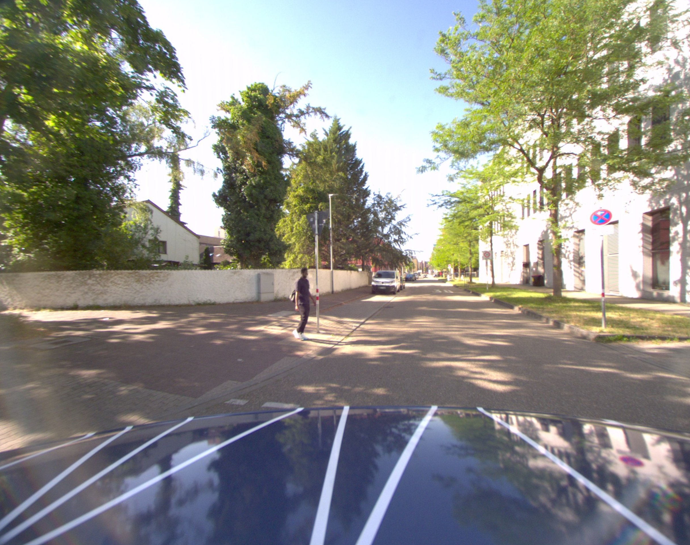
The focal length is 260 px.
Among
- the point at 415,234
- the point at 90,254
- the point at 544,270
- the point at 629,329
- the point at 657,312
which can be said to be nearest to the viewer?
the point at 629,329

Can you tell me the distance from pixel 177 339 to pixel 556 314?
39.6 ft

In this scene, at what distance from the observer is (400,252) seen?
29326mm

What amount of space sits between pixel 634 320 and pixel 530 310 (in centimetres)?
285

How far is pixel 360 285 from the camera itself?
78.3 ft

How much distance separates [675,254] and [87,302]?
24585mm

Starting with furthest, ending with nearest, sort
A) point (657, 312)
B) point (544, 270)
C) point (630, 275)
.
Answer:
point (544, 270), point (630, 275), point (657, 312)

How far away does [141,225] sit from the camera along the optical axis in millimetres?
23366

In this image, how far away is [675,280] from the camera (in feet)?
35.9

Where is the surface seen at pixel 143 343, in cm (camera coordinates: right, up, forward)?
(-472, -167, 614)

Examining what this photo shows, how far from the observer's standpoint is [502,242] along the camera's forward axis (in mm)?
35226

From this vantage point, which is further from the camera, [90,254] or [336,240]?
[336,240]

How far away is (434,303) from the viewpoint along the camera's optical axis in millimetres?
14337

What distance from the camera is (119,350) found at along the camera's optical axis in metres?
5.66

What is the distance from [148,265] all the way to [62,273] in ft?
16.9

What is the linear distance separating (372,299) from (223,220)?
10328 millimetres

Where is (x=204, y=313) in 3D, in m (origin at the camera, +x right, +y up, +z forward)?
(-5.53, -1.61, 10.30)

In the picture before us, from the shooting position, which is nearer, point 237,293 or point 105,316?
point 105,316

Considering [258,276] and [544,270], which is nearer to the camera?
[258,276]

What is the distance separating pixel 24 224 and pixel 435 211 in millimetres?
25530

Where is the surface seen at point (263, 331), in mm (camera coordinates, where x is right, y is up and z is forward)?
(-2256, -1662, 7258)

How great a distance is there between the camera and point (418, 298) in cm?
1784

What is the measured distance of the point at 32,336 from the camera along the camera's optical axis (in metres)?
6.50
